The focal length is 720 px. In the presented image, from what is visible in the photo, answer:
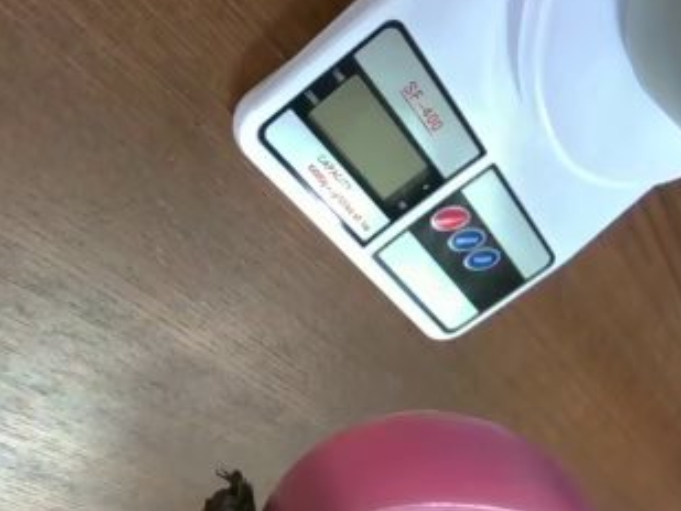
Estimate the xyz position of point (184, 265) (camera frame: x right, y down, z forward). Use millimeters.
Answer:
(-58, 4, 259)

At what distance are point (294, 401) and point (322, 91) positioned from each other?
15.4 cm

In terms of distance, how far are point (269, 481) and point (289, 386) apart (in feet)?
0.203

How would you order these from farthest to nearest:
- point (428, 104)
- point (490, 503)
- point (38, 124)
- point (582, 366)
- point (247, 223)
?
point (582, 366) → point (247, 223) → point (428, 104) → point (38, 124) → point (490, 503)

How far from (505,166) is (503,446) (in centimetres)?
19.5

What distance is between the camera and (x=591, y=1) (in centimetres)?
22.6

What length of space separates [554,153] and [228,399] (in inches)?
6.48

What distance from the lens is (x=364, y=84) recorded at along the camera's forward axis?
23.0cm

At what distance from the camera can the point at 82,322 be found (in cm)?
25.4

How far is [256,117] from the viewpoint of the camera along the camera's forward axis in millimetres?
225

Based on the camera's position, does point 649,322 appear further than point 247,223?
Yes

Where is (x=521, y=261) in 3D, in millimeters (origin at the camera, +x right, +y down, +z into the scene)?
(75, 3, 307)

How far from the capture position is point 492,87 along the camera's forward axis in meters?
0.246

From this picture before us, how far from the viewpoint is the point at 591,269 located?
0.364 meters

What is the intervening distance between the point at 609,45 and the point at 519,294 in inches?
5.65

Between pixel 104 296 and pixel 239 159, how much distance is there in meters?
0.069

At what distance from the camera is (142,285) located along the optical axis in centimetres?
25.6

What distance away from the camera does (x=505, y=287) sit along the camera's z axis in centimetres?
31.3

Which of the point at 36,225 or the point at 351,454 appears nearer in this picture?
the point at 351,454

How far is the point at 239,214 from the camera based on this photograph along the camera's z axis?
25.9cm

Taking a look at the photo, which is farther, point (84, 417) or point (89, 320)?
point (84, 417)

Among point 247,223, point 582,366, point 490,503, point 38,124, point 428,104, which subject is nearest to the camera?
point 490,503

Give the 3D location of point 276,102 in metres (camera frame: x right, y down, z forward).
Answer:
(-0.020, -0.047, 0.224)
